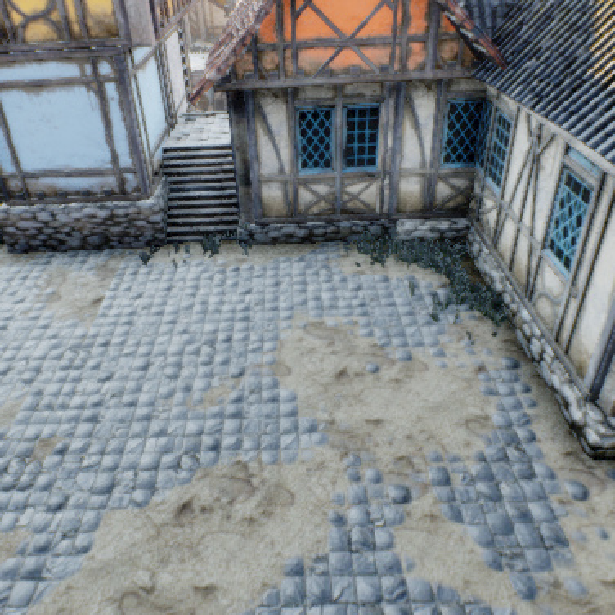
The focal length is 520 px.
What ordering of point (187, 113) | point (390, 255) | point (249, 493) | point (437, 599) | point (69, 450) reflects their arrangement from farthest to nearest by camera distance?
point (187, 113) → point (390, 255) → point (69, 450) → point (249, 493) → point (437, 599)

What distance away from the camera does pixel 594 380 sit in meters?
6.77

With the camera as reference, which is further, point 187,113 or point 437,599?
point 187,113

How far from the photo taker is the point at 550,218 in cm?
740

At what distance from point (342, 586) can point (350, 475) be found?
1.24 metres

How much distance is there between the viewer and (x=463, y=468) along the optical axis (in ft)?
22.1

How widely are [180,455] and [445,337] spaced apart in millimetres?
4337

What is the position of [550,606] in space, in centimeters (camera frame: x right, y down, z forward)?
(226, 276, 560)

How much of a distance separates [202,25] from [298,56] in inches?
951

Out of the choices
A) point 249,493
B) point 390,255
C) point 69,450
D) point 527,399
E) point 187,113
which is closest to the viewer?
point 249,493

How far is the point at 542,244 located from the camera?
7663mm

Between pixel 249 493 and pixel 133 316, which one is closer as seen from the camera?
pixel 249 493

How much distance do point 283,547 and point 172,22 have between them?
9.46 m

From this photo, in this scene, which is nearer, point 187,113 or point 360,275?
point 360,275

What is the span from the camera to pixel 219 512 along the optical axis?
627 cm

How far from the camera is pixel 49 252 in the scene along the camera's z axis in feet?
34.9

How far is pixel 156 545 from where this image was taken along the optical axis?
5.98m

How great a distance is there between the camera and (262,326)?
28.7 ft

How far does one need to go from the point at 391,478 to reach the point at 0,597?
434cm

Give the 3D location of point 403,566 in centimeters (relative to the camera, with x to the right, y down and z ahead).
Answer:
(94, 258, 585)

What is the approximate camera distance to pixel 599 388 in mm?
6849

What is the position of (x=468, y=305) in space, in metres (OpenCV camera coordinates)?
(2.68, -0.10, 9.12)

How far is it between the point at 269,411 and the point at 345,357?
1515 mm
